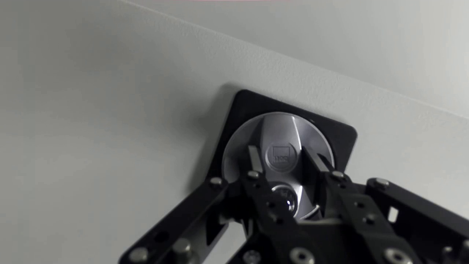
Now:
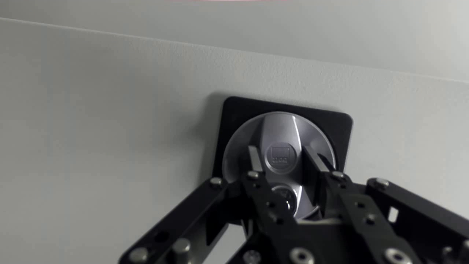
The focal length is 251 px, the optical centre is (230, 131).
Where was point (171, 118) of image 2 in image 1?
[178, 103]
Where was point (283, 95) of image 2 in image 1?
[295, 98]
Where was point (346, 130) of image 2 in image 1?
[350, 143]
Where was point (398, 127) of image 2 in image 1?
[399, 148]
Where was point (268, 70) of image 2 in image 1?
[285, 71]
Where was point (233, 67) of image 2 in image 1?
[250, 62]
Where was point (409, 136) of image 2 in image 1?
[408, 159]
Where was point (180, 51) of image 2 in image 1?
[200, 37]
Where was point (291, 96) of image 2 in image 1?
[303, 100]
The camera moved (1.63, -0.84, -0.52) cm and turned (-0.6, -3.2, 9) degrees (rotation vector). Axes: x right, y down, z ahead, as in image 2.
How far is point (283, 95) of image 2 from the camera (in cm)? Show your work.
Same point in image 1: (295, 98)
Lens distortion: small
Corrected for the turn = (295, 98) rotated by (0.6, 3.2, -9) degrees = (304, 84)
Parallax in x = 304 - 283 = 21 px
Pixels from centre = 304 - 230 = 74 px
Depth = (focal length * move right - pixels from centre * move ahead) / parallax = (251 * 1.63 - 74 * (-0.52)) / 21 = (409.13 - (-38.48)) / 21 = 447.61 / 21 = 21.3 cm
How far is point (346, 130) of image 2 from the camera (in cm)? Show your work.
Same point in image 1: (350, 143)
Lens distortion: small
Corrected for the turn = (350, 143) rotated by (0.6, 3.2, -9) degrees = (368, 120)
Parallax in x = 368 - 346 = 22 px
Pixels from centre = 368 - 230 = 138 px
Depth = (focal length * move right - pixels from centre * move ahead) / parallax = (251 * 1.63 - 138 * (-0.52)) / 22 = (409.13 - (-71.76)) / 22 = 480.89 / 22 = 21.9 cm
